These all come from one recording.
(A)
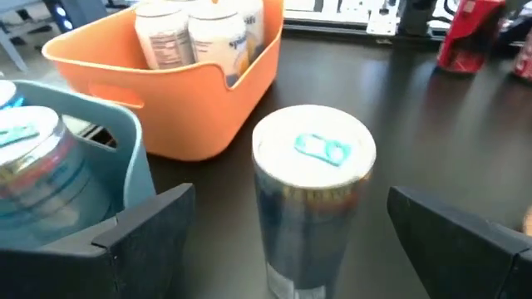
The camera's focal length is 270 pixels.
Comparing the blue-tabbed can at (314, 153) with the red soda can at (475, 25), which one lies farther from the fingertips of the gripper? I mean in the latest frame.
red soda can

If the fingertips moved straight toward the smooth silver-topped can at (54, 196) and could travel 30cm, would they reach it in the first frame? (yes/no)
Yes.

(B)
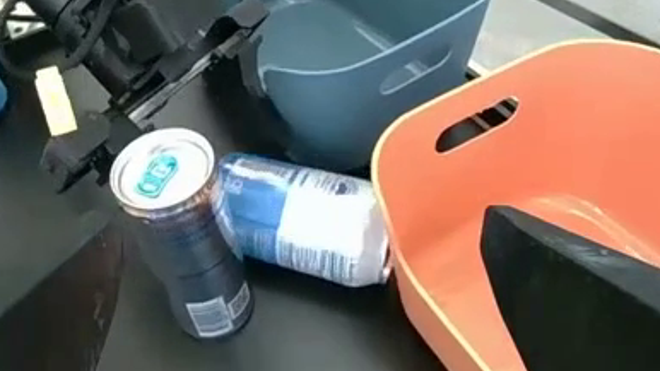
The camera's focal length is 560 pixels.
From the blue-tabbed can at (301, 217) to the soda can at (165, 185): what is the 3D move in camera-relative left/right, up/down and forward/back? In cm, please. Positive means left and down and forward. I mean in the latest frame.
7.1, -2.6, -7.2

